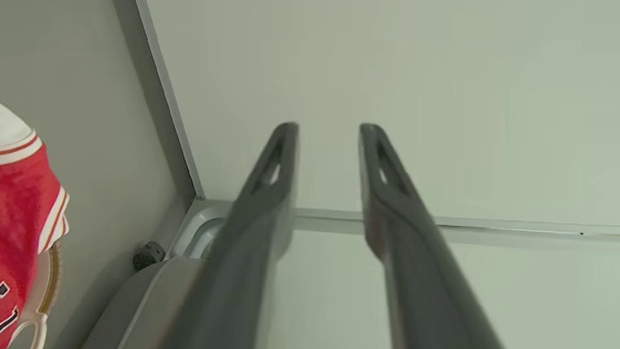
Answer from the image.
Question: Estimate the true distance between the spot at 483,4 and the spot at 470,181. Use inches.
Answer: Somewhere around 14.8 in.

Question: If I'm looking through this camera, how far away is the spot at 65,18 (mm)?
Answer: The spot at 65,18 sits about 609 mm away.

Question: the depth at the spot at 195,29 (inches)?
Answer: The camera is 27.5 in from the spot at 195,29.

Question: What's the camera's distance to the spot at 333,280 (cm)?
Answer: Around 114.1 cm.

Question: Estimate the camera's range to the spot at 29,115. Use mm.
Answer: 570 mm, roughly.

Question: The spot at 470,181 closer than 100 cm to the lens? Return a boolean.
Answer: True

